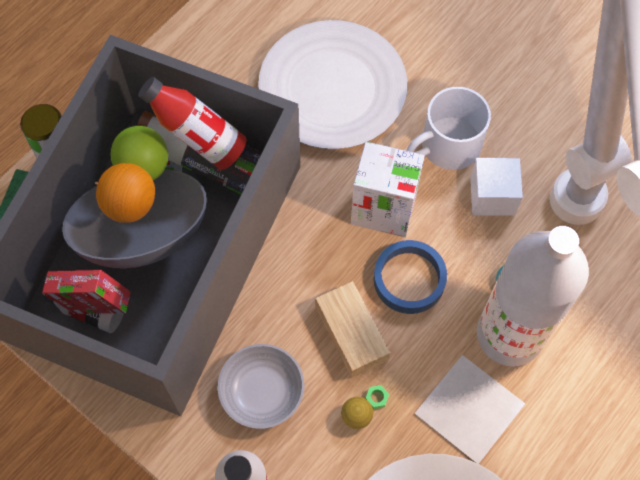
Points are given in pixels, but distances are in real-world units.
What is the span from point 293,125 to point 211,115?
4.04 inches

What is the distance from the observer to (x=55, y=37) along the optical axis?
2.43 meters

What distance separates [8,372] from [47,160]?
1.00m

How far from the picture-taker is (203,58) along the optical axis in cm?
149.4

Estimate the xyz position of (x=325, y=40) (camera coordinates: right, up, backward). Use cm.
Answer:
(0.8, 28.9, -149.4)

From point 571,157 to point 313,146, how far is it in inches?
14.05

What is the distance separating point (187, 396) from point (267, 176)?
0.29m

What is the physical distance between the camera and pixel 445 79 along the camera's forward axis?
1481 millimetres

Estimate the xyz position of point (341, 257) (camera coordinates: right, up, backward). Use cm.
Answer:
(2.9, -2.3, -137.3)

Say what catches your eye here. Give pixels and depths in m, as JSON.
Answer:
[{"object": "nut", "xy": [382, 392], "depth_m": 1.291}, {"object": "bottle", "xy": [532, 295], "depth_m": 1.098}]

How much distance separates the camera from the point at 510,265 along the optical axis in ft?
3.66

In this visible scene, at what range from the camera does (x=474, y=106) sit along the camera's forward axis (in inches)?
55.26

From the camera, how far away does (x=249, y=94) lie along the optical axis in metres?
1.27

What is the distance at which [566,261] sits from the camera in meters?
1.06

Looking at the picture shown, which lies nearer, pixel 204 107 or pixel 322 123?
pixel 204 107

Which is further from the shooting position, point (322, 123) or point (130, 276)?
point (322, 123)

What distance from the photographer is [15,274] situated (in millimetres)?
1270

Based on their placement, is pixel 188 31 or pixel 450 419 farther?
pixel 188 31
